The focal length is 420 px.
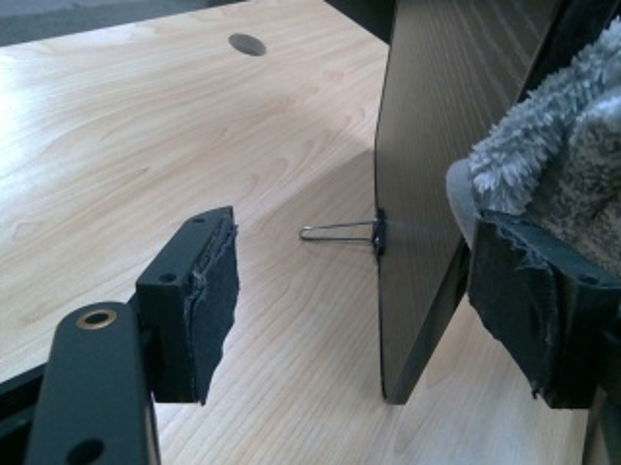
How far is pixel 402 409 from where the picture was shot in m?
0.296

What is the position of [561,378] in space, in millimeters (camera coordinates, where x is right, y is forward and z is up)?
(43, 72, -25)

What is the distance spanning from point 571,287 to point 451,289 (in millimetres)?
123

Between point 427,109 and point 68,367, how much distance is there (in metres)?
0.229

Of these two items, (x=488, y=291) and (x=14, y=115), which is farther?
(x=14, y=115)

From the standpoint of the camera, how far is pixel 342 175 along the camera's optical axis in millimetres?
435

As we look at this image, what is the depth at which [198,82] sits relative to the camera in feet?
1.479

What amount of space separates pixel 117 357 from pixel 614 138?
105 millimetres

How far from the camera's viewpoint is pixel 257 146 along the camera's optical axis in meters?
0.417

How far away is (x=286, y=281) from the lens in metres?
0.330

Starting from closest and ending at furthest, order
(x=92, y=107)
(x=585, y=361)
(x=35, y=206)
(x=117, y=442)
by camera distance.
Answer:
1. (x=117, y=442)
2. (x=585, y=361)
3. (x=35, y=206)
4. (x=92, y=107)

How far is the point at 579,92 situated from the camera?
0.326 feet

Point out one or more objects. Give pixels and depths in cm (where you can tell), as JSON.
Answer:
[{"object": "cloth", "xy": [618, 146], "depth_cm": 9.0}, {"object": "thin wire stand", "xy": [338, 231]}]

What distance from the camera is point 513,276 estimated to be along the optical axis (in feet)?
0.270

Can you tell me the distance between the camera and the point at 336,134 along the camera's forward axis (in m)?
0.477

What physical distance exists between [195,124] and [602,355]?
394 millimetres

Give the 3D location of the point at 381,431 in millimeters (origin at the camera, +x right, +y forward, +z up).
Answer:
(48, 281, -133)

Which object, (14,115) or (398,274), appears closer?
(398,274)
